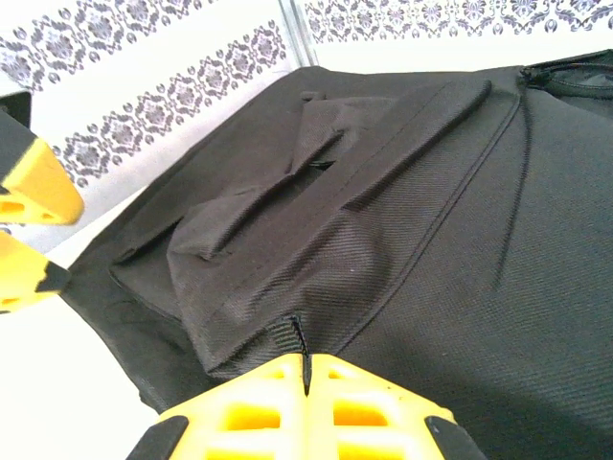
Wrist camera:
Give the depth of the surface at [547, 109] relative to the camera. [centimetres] 20.9cm.
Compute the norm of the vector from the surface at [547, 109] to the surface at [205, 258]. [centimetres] 20.8cm.
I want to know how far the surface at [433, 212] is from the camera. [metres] 0.179m.
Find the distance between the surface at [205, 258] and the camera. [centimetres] 21.0cm.
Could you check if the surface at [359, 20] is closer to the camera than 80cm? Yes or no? Yes.
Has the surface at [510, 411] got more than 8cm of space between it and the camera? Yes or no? Yes.
